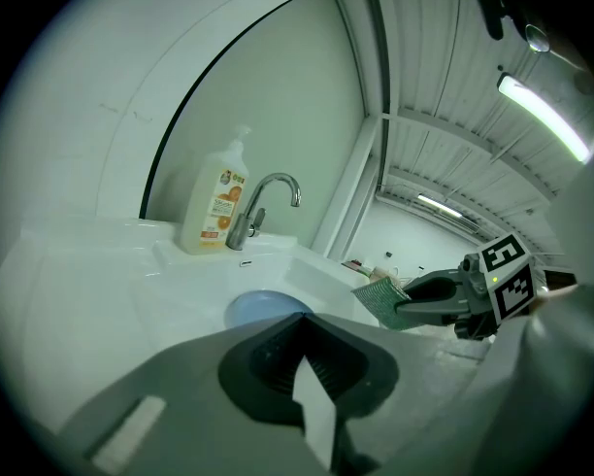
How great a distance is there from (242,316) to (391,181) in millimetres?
3871

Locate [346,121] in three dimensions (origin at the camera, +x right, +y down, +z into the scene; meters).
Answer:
(0.443, -1.071, 1.105)

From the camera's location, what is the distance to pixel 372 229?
3753mm

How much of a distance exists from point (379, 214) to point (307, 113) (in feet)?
12.169

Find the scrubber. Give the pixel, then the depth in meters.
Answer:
[381,302], 0.192 meters

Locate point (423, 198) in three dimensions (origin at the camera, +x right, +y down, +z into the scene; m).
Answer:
(2.928, -0.928, 2.699)

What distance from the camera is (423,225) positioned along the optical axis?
322.1cm

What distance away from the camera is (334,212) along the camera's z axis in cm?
161.4

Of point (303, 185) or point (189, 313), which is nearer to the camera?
point (189, 313)

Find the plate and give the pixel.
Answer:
(267, 306)

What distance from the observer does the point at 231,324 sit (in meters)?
0.316

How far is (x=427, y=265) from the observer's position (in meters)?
3.181

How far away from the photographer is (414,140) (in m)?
1.667

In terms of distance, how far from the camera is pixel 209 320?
0.953 feet

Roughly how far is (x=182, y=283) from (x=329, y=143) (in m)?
1.247

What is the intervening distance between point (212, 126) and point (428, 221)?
475.7cm

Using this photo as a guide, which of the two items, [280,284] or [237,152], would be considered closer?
[237,152]

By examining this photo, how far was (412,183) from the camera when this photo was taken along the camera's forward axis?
2491mm
